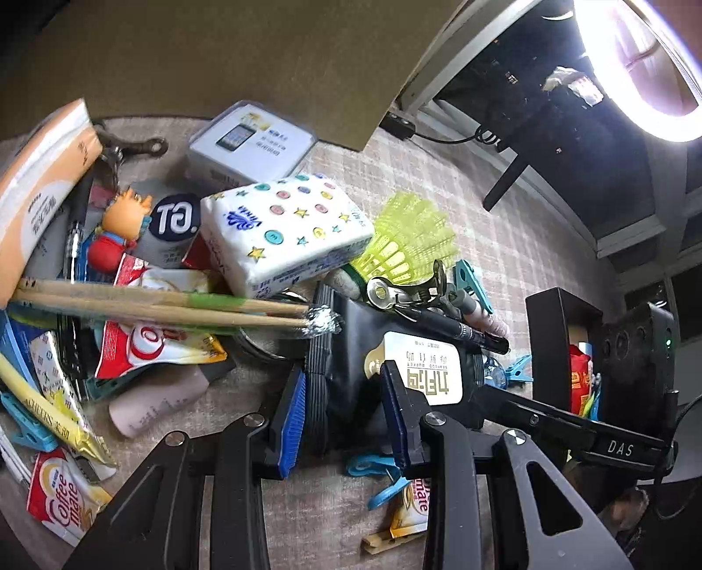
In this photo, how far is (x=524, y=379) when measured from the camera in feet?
0.707

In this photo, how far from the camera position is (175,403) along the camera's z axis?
0.097 meters

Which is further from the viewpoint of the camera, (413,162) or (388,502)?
(413,162)

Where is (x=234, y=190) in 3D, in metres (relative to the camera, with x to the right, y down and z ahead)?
(-0.053, -0.050, 0.112)

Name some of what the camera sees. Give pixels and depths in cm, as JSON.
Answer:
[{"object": "black container", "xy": [549, 351], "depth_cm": 23.3}, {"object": "yellow shuttlecock", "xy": [408, 237], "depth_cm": 14.5}, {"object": "spotted tissue pack", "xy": [285, 228], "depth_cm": 10.9}, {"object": "white label", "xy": [431, 369], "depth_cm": 14.7}]

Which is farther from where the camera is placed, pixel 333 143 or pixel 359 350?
pixel 333 143

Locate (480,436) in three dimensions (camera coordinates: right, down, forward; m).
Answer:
(0.042, 0.044, 0.069)

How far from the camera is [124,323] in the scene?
0.084 meters

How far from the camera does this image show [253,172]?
0.133 meters

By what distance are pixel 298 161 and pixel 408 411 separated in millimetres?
147

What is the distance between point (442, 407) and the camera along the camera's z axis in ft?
0.469

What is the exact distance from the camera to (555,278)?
0.343 metres

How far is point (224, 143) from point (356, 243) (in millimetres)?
101

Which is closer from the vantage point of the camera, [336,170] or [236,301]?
[236,301]

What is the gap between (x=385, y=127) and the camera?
0.768 ft

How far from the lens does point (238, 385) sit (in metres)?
0.126

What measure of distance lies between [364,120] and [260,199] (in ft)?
0.418

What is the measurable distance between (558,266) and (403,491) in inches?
17.38
